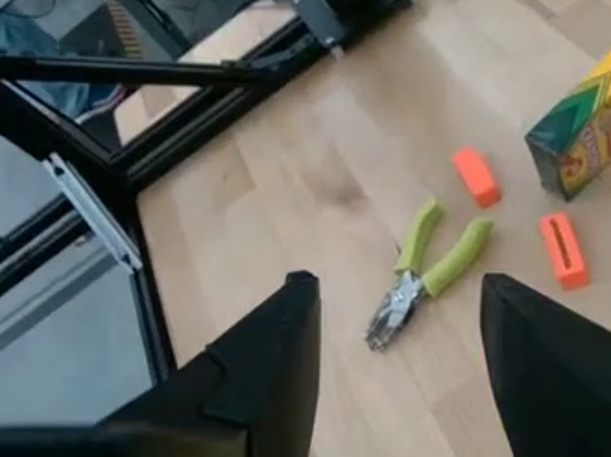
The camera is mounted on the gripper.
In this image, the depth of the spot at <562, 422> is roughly 74mm.
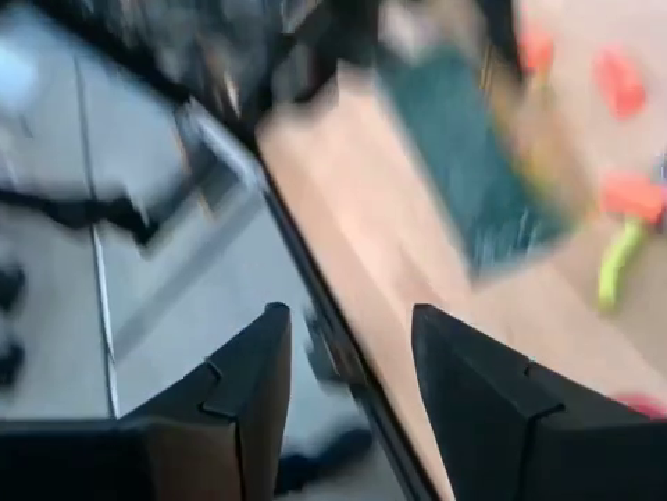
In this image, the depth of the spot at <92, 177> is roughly 3348mm.
